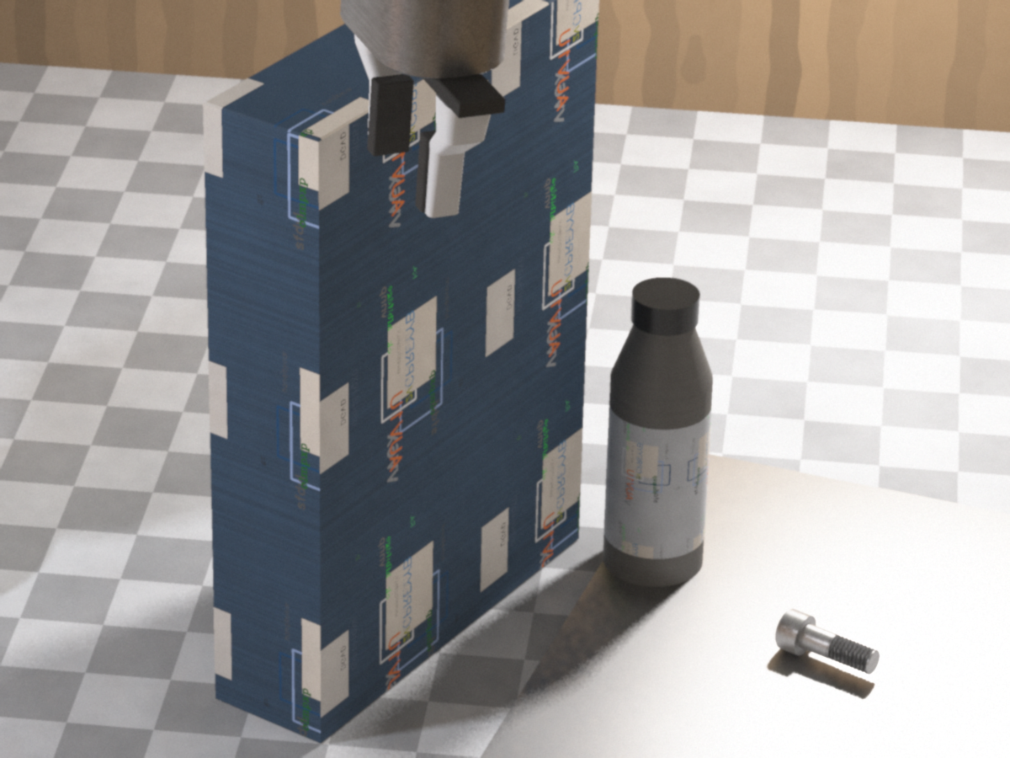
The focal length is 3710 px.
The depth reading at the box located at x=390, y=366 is 1.52 meters.
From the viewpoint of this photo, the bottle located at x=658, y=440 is 1.63 meters away.
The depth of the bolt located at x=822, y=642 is 1.61 meters.
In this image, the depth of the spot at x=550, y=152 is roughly 1.58 meters.
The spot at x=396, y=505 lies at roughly 1.56 meters from the camera.
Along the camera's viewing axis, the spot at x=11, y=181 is 2.01 meters out.
